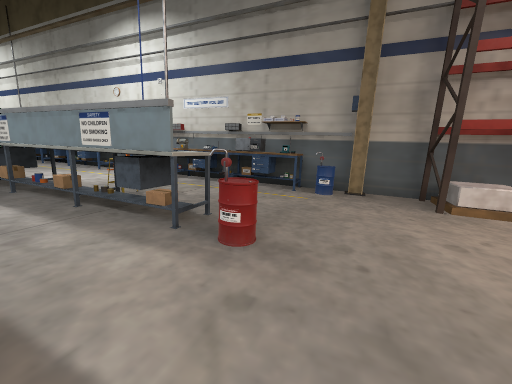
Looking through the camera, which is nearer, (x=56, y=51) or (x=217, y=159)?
(x=217, y=159)

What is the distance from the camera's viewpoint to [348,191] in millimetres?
5149

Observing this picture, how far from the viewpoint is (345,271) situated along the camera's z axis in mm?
1789

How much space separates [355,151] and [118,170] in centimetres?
463.1

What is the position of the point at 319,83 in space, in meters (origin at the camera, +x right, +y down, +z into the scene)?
(1.504, -2.570, 5.326)

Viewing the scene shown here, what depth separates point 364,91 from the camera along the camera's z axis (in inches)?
190.52

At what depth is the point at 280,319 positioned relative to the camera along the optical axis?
1254mm

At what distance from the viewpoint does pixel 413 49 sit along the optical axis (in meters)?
4.54

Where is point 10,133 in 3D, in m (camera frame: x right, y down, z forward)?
(-3.905, -0.930, 3.577)

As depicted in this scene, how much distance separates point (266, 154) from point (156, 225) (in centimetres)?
337.3

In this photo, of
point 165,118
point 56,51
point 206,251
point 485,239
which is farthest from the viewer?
point 56,51

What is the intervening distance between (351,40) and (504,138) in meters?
3.54

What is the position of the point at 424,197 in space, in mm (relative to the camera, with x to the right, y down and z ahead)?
(3495, 114, 4665)

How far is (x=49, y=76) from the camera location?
30.426ft

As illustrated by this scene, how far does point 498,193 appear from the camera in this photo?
349.5 centimetres

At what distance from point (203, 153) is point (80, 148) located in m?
1.66

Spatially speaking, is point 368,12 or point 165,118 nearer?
point 165,118

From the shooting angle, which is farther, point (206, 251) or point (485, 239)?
point (485, 239)

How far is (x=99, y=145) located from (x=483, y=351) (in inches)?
147.25

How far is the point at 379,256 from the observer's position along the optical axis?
2077 millimetres

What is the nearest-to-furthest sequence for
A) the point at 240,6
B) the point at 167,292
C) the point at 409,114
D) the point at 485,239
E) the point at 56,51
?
the point at 167,292
the point at 485,239
the point at 409,114
the point at 240,6
the point at 56,51

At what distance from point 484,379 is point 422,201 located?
4.51 meters

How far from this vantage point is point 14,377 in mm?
890
